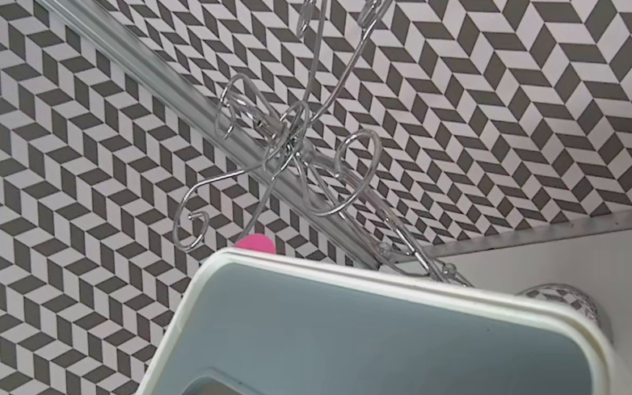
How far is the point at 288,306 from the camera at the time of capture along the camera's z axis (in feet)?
0.635

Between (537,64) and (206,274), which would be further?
(537,64)

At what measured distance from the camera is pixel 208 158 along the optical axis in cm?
79.4

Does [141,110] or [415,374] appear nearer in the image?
[415,374]

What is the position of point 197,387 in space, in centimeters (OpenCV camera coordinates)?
(-4.8, 7.3, 21.1)

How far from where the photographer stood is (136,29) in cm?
70.8

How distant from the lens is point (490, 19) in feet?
1.544

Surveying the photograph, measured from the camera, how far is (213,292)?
0.232 meters

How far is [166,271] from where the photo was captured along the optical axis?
729 millimetres

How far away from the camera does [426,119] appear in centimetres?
59.5

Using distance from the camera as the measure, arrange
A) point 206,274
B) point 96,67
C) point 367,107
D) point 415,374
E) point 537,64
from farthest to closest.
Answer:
point 96,67, point 367,107, point 537,64, point 206,274, point 415,374

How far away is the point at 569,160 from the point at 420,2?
0.660 feet

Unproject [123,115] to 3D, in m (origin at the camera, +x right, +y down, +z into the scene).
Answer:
(-0.251, -0.094, 0.733)

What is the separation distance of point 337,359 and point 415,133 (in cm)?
48.1

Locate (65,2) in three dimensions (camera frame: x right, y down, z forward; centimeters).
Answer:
(-29.6, -20.8, 68.6)

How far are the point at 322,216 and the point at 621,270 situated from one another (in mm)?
411

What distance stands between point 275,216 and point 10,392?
0.417 metres

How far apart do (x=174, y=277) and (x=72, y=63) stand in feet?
0.912

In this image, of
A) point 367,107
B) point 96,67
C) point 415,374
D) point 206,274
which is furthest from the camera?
point 96,67

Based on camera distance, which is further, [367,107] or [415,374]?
[367,107]

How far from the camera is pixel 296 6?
55.7 centimetres

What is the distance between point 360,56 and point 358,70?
2.1cm

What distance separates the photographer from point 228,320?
0.709 feet
